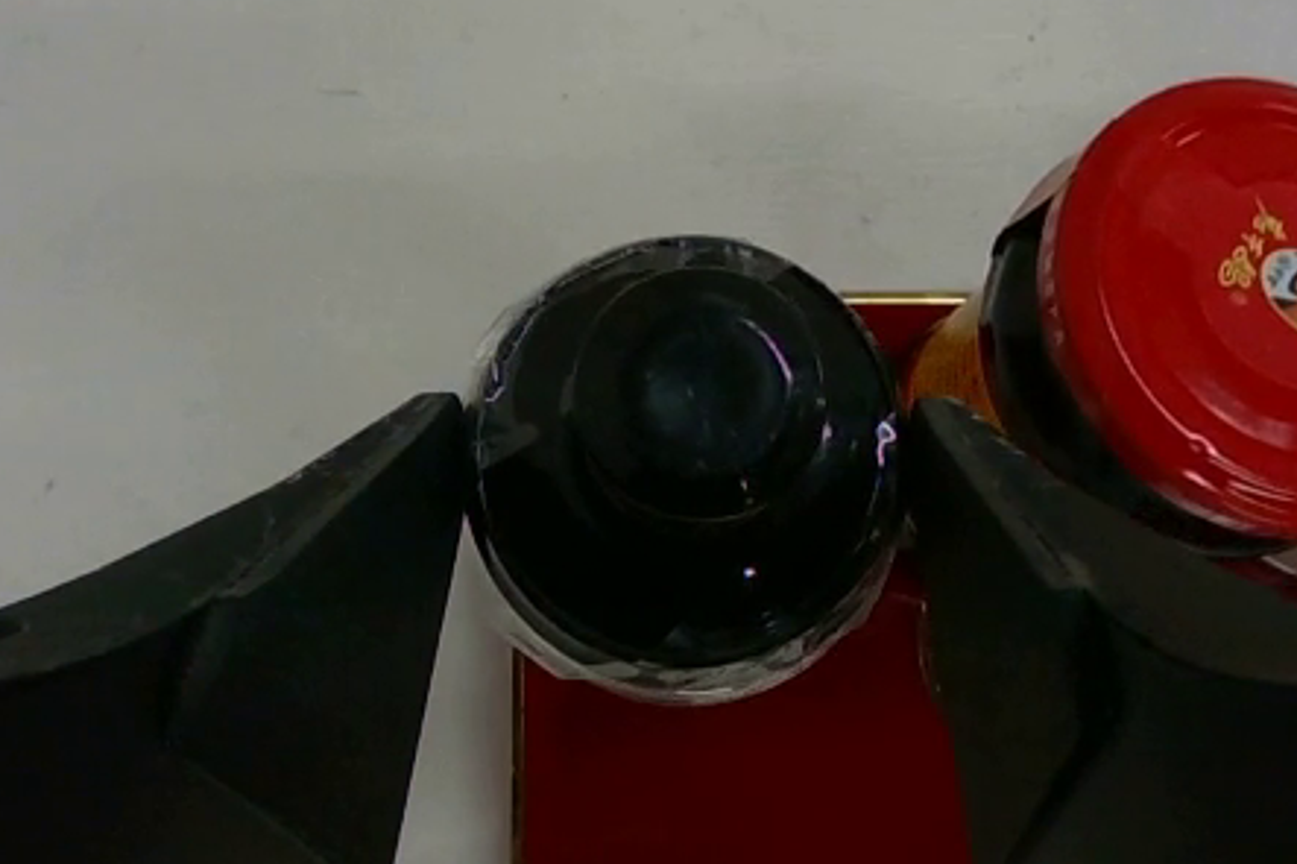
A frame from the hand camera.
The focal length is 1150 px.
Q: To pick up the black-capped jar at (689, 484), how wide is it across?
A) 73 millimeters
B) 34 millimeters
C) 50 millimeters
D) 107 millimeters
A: C
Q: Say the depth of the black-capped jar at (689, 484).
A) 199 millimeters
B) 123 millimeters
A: B
